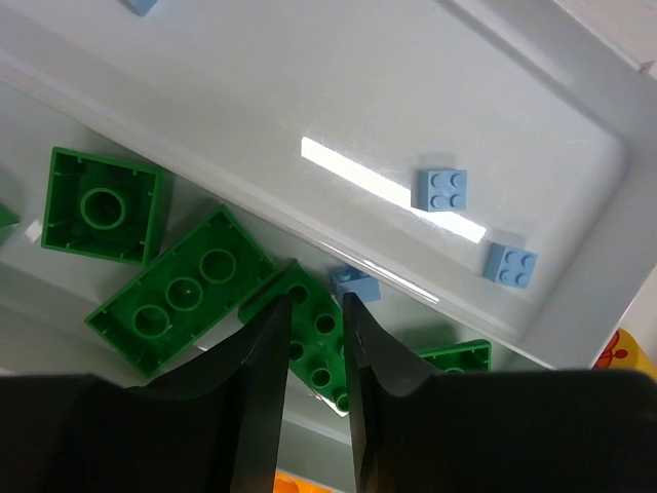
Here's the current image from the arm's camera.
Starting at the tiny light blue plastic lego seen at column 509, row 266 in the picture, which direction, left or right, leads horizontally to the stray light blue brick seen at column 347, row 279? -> left
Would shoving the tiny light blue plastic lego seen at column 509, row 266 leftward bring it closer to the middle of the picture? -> yes
